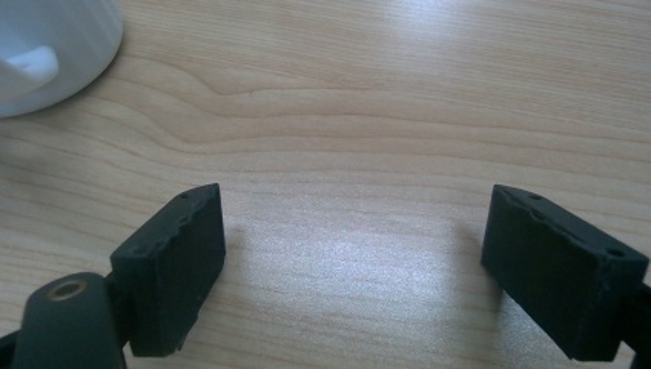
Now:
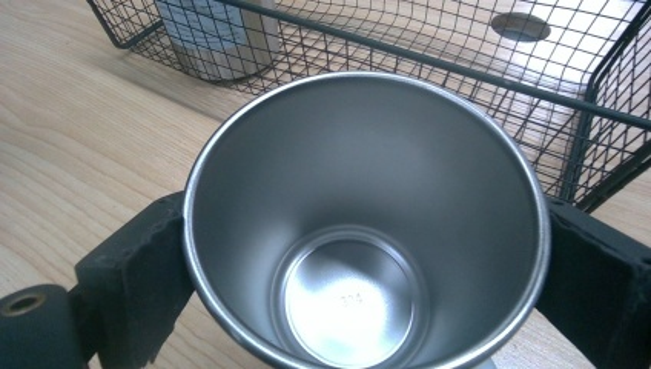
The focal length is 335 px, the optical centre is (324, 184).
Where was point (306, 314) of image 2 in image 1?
out of view
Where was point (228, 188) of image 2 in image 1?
out of view
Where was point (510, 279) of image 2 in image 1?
out of view
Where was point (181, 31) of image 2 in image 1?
out of view
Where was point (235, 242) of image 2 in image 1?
out of view
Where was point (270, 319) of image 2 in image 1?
out of view
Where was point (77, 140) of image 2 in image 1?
out of view
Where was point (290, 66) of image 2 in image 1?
out of view
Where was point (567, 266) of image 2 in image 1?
on the gripper
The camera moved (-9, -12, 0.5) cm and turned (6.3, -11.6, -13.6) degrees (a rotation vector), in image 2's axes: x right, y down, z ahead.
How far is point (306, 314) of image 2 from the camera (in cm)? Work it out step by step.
Same point in image 1: out of view, so can't triangulate
Depth by eye ≈ 11.0 cm
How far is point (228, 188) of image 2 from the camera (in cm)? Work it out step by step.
Same point in image 1: out of view, so can't triangulate
Depth by eye ≈ 9.0 cm
